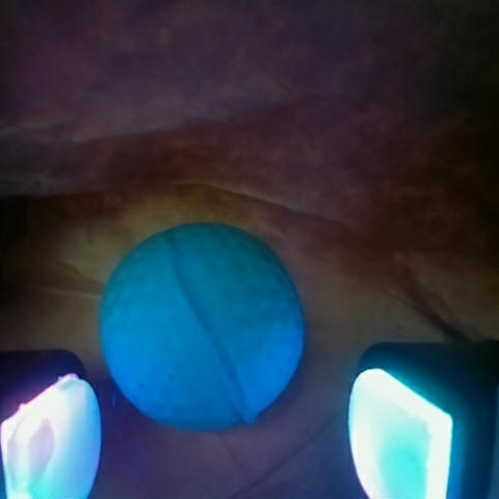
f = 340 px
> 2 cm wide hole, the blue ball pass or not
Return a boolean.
false
